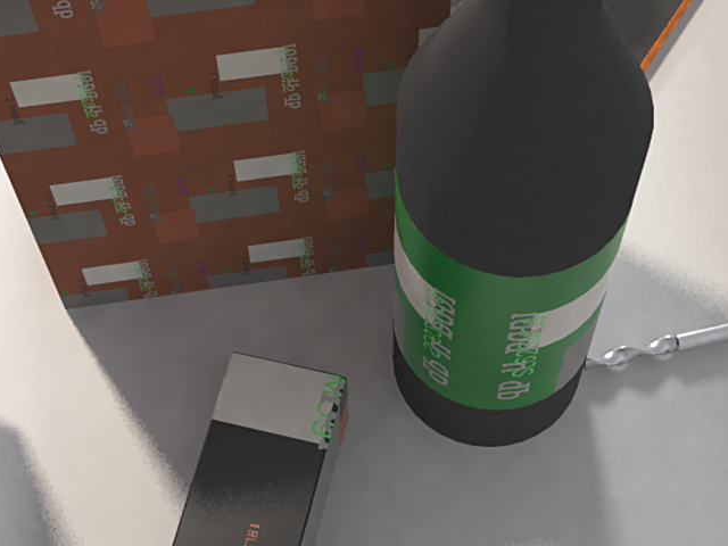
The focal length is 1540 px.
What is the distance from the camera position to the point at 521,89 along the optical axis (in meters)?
0.411

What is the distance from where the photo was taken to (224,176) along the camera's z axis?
55.8cm

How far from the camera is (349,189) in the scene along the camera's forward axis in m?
0.580

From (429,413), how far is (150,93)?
0.571 feet

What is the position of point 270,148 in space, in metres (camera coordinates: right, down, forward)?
(-0.033, -0.044, 0.545)

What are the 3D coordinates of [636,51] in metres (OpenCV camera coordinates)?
(0.120, -0.097, 0.678)

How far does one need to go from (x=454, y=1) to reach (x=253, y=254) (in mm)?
160

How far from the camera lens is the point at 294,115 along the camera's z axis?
528 millimetres

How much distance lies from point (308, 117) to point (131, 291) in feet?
0.449

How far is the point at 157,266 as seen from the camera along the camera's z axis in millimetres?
612

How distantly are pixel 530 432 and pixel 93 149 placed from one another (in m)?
0.202

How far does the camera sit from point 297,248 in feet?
2.020

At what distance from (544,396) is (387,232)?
0.096 metres

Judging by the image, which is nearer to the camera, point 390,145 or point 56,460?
point 390,145

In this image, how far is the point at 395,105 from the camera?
0.532m

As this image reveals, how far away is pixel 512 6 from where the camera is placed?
39.1 cm

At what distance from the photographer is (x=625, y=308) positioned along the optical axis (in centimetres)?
63.1

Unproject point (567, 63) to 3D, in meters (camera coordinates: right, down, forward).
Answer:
(0.053, -0.055, 0.406)

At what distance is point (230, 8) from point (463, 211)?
0.318 ft
